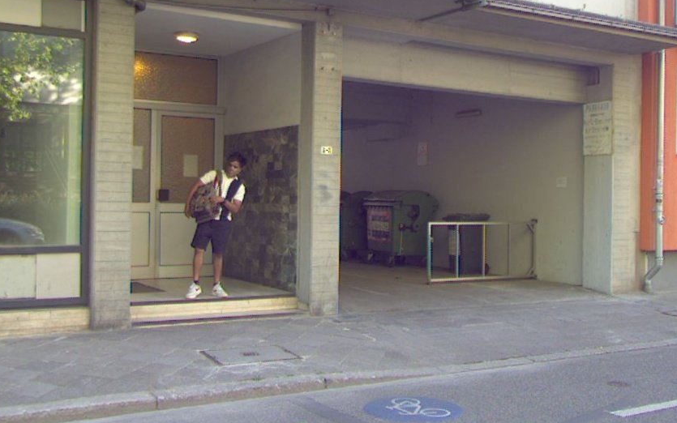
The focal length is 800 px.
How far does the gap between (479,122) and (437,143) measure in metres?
1.23

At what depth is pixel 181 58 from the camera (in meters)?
11.2

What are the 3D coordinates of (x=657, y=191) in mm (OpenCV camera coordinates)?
(4955, -309, 12615)

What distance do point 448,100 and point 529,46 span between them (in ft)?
14.0

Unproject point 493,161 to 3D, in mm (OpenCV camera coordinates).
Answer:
(2798, -874, 14550)

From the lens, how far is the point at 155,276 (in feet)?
36.1

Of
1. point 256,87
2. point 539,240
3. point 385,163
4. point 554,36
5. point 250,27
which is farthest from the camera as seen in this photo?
point 385,163

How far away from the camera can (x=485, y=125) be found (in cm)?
1469

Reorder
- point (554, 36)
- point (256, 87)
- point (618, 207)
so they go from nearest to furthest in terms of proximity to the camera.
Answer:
point (256, 87) < point (554, 36) < point (618, 207)

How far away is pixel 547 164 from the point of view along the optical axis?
1347 centimetres

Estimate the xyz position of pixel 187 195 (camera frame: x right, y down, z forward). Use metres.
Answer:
(-1.73, -0.17, 9.07)

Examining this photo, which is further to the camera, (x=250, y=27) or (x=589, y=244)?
(x=589, y=244)

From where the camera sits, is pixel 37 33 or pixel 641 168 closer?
pixel 37 33

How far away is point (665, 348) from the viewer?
849cm

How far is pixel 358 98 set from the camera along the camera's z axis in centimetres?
1602

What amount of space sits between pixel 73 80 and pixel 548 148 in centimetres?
802

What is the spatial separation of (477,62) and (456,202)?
430cm

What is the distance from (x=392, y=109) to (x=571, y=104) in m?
4.37

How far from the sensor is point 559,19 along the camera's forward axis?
10304 mm

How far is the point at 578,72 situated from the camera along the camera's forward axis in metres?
12.7

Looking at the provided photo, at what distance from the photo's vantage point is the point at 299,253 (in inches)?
376

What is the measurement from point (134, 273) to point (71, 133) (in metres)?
2.78

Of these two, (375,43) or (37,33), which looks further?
(375,43)
